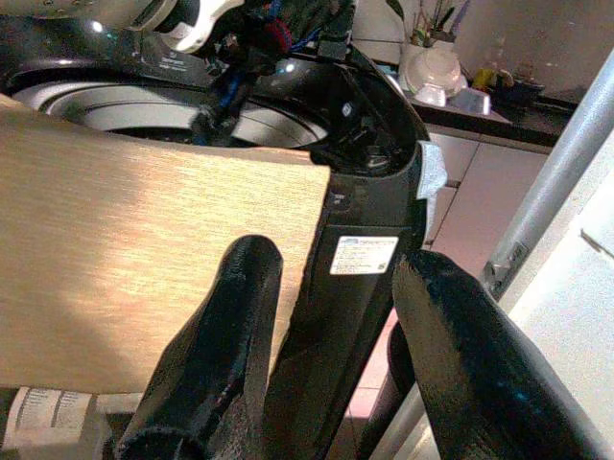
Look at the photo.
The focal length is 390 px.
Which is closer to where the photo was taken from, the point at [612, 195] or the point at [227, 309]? point at [227, 309]
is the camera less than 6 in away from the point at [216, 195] No
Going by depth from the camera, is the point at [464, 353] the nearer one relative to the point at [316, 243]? Yes
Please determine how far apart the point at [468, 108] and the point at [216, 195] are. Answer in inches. 34.9
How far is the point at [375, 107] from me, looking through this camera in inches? 18.7
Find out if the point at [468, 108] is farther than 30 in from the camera Yes
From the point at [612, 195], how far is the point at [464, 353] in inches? 11.3
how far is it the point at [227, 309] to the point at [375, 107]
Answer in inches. 17.6
